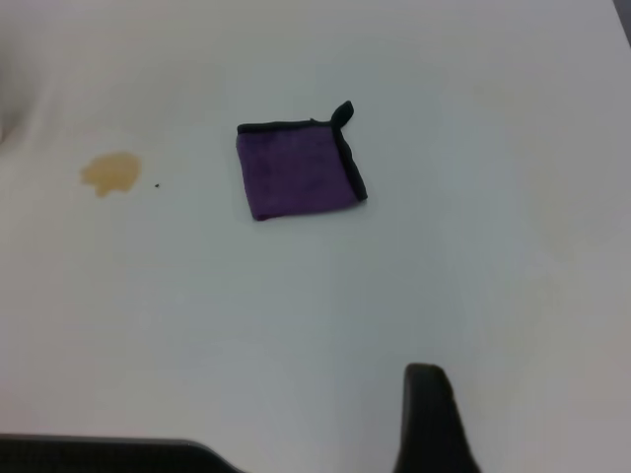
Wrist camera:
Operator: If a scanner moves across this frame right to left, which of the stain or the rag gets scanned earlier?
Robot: The rag
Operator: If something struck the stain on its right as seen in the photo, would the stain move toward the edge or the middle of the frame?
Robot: The edge
